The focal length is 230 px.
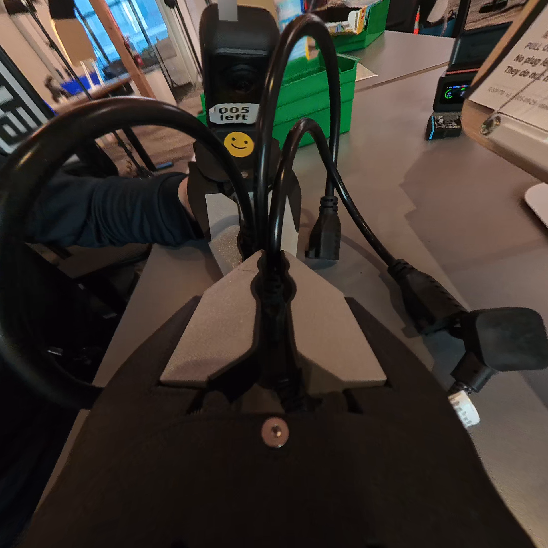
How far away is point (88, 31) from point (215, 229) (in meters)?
5.971

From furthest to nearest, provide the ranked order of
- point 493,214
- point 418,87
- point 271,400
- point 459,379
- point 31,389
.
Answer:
point 418,87, point 31,389, point 493,214, point 271,400, point 459,379

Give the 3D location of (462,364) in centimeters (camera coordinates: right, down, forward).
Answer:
(10.9, 5.2, 13.3)

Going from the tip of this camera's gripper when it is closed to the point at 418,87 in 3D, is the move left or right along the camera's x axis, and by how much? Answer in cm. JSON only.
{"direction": "right", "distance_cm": 31.0}

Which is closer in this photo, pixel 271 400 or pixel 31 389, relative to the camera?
pixel 271 400

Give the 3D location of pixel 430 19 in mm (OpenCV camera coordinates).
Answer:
(2101, -3422, 3092)

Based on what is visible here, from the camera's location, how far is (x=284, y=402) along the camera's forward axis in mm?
162

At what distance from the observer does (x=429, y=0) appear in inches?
121.04

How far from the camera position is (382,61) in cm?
69.6

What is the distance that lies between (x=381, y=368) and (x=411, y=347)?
0.413 feet

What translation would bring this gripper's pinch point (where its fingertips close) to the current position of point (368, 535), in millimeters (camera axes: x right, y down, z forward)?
(16, 57, -115)

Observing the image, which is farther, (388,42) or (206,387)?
(388,42)

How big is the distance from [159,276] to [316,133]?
0.245 meters

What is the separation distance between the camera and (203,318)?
8.4 centimetres

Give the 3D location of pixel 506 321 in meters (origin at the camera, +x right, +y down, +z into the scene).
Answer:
(0.125, 0.026, 0.124)

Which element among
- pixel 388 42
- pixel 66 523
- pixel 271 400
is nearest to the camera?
pixel 66 523

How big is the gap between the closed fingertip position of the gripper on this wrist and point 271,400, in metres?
0.109

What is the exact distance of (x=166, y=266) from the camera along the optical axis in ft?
1.016

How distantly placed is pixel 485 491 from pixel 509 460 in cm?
12.6

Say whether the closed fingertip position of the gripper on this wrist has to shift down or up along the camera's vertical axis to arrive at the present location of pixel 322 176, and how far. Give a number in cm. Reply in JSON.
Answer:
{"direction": "up", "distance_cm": 13.7}

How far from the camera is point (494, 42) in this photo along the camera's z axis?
0.343 meters

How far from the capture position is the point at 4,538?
0.873 ft

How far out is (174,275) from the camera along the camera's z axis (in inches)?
11.49

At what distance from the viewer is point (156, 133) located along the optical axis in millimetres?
4057

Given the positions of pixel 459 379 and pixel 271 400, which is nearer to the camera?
pixel 459 379

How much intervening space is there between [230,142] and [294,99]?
0.259 metres
